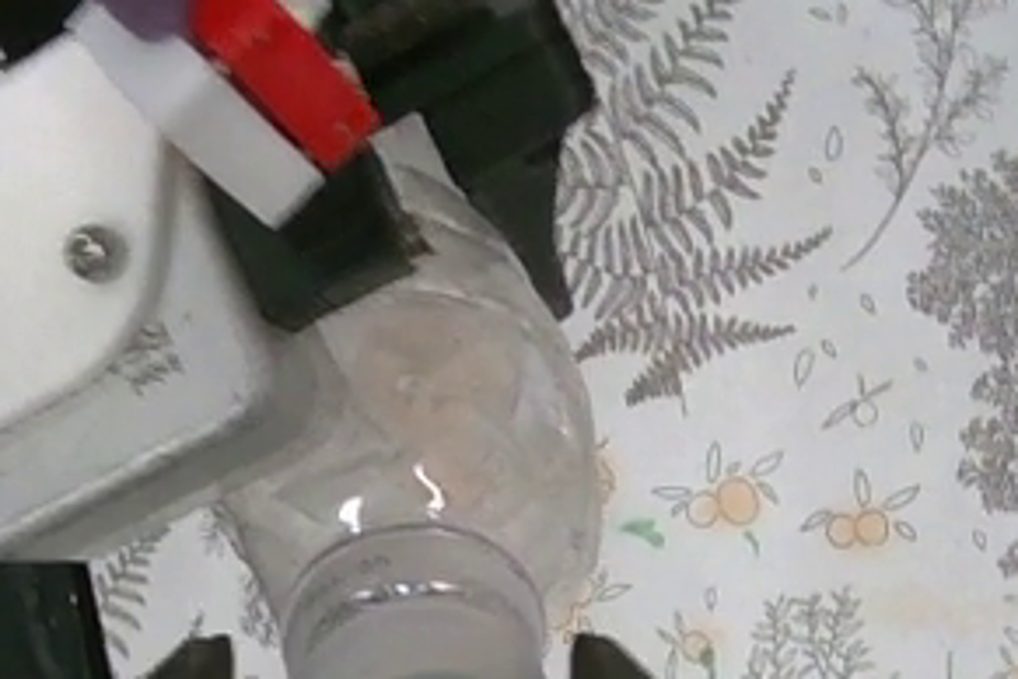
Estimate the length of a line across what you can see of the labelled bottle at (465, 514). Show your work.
Actual span ≈ 5.0 cm
Opposite edges: (225, 514), (596, 514)
Span in the image = 596 − 225 = 371 px
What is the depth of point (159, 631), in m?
0.423
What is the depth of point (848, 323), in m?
0.372
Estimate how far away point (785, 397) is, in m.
0.377
